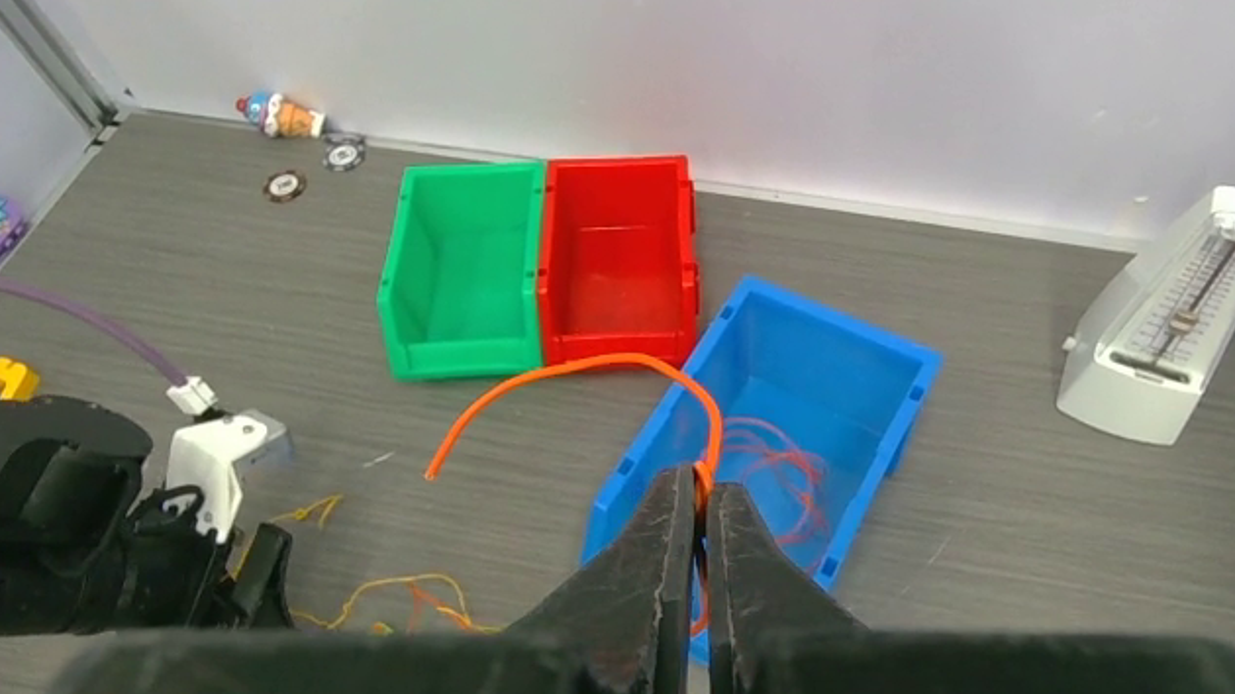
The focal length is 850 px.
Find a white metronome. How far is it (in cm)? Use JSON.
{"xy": [1147, 344], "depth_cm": 60.3}
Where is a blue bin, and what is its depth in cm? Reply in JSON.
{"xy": [800, 369], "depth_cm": 64.6}
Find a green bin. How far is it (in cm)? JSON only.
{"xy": [459, 267], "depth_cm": 75.5}
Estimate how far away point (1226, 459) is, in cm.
65.0
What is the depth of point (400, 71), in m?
0.79
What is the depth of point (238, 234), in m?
0.79
